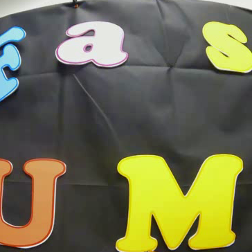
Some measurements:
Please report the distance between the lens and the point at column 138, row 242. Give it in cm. 47.0 cm
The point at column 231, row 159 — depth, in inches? 20.3 in
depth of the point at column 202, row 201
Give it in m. 0.492 m
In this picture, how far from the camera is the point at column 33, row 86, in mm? 616 mm
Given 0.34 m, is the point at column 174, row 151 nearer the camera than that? No
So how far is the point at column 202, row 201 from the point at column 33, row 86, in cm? 59.2 cm
